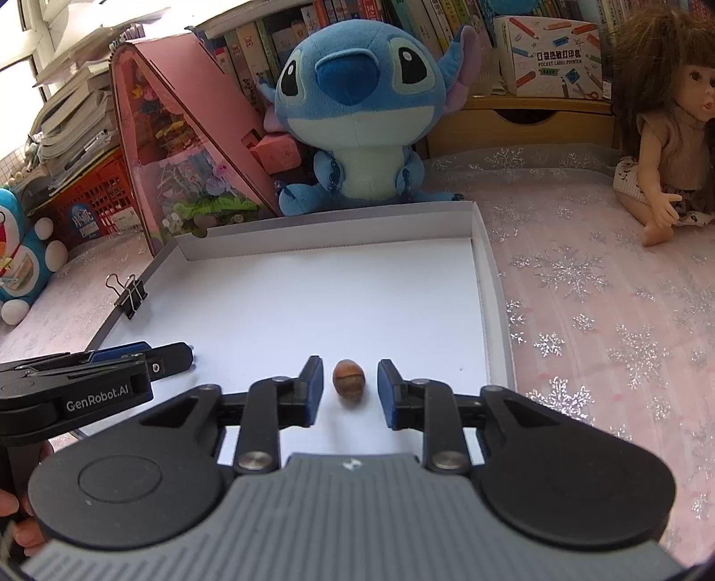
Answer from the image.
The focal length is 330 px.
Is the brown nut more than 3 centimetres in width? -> no
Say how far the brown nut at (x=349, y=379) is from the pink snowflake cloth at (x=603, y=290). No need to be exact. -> 19 centimetres
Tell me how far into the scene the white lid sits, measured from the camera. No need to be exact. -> 25 centimetres
